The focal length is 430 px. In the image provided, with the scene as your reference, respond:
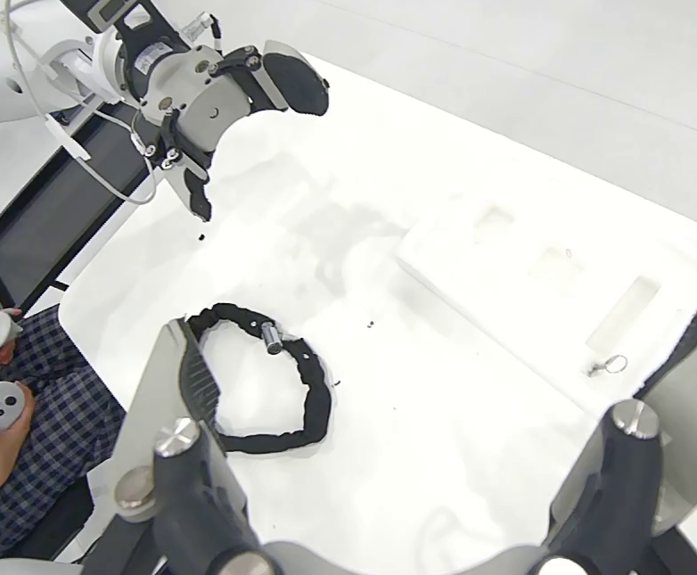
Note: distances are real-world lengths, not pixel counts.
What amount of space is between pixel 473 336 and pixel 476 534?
20.4 centimetres

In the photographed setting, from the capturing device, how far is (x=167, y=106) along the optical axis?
34.4 centimetres

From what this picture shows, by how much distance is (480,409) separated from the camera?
1.442 ft

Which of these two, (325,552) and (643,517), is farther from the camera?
(325,552)

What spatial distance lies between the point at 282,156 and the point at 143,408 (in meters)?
0.630

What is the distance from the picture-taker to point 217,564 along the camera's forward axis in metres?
0.065

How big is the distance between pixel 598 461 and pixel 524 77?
1580 mm

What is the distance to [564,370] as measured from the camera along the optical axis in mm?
390

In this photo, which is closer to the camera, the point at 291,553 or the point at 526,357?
the point at 291,553

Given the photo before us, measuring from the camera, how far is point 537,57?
4.480ft

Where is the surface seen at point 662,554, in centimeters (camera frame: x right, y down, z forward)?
(6.1, 5.3, 7.1)

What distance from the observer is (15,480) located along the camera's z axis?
0.730m

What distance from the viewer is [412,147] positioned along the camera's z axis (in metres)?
0.596

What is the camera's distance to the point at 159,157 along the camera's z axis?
0.344 metres

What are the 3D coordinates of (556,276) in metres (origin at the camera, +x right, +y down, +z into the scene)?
(0.222, -0.012, 0.430)

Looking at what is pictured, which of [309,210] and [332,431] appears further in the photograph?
[309,210]

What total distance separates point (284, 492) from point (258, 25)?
1.983 meters
